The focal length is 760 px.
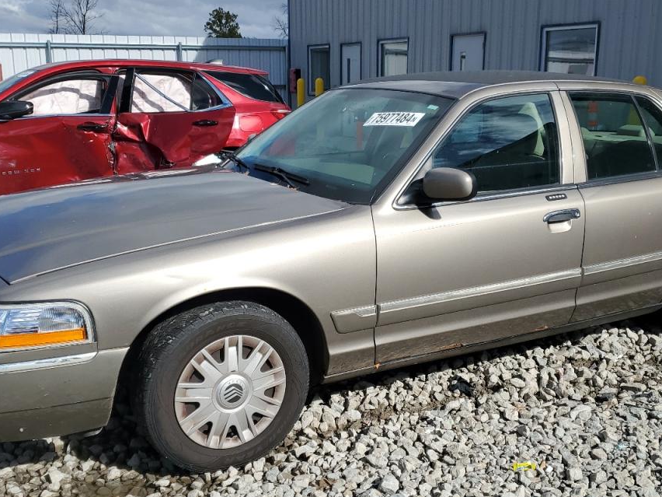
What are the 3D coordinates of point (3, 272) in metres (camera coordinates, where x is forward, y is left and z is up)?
(2.95, 1.25, -0.09)

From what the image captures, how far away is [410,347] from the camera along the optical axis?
141 inches

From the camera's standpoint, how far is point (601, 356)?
4401 mm

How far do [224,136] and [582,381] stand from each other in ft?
14.8

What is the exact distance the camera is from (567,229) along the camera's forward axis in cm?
385

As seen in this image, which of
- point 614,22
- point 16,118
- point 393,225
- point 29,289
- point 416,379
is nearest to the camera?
point 29,289

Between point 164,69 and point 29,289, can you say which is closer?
point 29,289

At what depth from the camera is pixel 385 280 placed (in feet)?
11.1

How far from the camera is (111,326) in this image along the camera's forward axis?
2879 millimetres

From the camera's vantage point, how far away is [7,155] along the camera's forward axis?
6890 millimetres

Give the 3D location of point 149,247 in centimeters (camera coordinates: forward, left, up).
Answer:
(304, 71, 0)

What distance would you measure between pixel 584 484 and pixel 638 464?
0.32 metres

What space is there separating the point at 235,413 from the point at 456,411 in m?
1.20

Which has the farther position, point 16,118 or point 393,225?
point 16,118

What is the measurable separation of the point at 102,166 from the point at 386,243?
14.2 ft

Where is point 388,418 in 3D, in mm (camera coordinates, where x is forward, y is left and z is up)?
(3715, -281, -831)

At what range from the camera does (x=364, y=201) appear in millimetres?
3438

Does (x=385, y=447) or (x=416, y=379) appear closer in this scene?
(x=385, y=447)

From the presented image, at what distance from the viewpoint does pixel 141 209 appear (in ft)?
11.3

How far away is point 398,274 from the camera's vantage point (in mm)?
3392

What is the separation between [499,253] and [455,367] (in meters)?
0.88

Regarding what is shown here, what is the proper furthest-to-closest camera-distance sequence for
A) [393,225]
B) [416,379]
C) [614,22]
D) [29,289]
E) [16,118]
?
[614,22] → [16,118] → [416,379] → [393,225] → [29,289]

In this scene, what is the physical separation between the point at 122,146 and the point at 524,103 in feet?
13.8
